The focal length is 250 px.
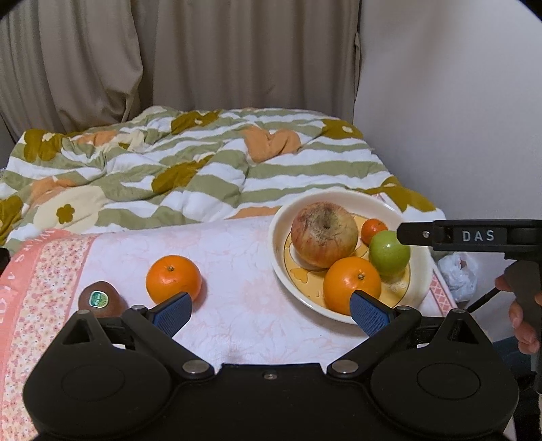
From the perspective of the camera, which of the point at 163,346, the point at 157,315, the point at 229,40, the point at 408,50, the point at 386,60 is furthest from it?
the point at 229,40

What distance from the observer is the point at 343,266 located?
0.233 m

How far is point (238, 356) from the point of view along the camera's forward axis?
22.0cm

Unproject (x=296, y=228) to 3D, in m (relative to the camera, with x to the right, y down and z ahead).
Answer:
(0.027, -0.008, 0.264)

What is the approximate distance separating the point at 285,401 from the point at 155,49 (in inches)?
55.16

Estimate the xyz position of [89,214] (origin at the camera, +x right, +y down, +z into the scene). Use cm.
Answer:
(-53.6, -6.3, 60.8)

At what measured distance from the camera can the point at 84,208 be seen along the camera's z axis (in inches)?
23.93

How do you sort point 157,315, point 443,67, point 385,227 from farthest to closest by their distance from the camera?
1. point 443,67
2. point 385,227
3. point 157,315

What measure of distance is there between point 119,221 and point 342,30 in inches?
52.95

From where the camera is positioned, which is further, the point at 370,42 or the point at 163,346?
the point at 370,42

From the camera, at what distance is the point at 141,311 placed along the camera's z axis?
9.9 centimetres

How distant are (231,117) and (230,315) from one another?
987 millimetres

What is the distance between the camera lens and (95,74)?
0.849 m

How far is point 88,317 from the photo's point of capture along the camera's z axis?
0.256 ft

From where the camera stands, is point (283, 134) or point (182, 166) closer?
point (182, 166)

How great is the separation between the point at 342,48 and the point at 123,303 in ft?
4.690

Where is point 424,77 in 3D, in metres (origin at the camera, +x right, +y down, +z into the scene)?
(0.553, -0.572, 0.652)

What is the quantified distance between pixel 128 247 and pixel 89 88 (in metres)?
1.219

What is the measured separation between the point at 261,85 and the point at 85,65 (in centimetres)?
96.9

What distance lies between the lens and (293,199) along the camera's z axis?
326mm

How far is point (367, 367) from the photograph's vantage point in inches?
2.38

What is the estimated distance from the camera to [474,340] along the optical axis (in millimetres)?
65

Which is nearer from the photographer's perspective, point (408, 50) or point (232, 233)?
point (232, 233)
